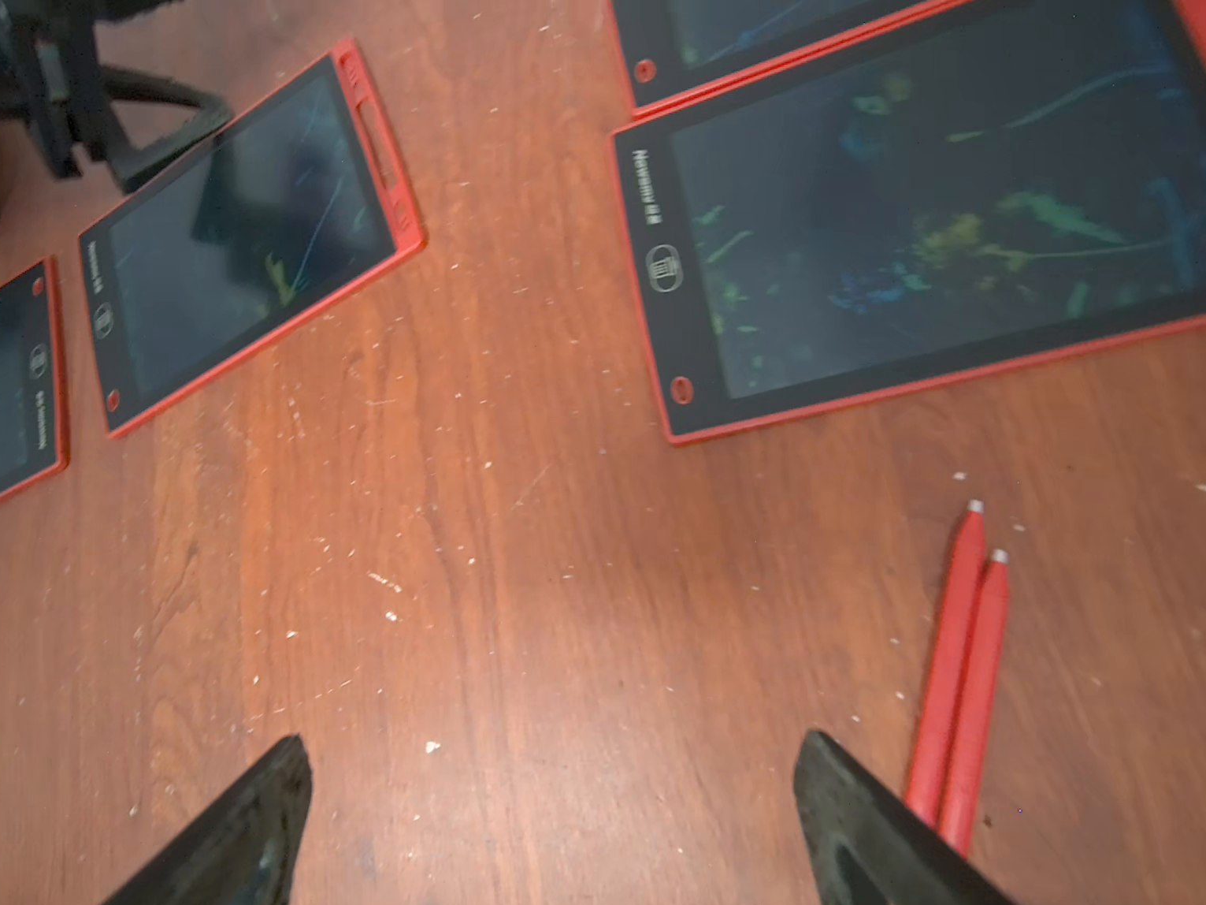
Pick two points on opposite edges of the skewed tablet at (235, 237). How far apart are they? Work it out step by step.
True span ≈ 21.4 cm
Edges: (91, 330), (391, 139)
Span in the image = sqrt((391 - 91)^2 + (330 - 139)^2) = 356 px
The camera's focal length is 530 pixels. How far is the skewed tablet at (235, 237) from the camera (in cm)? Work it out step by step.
Depth = focal length * true span / span in the image = 530 * 21.4 / 356 = 31.9 cm
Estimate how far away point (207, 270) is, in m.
0.31
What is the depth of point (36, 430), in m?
0.32
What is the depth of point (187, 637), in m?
0.27
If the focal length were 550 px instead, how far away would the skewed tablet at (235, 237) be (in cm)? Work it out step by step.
Depth = focal length * true span / span in the image = 550 * 21.4 / 356 = 33.1 cm
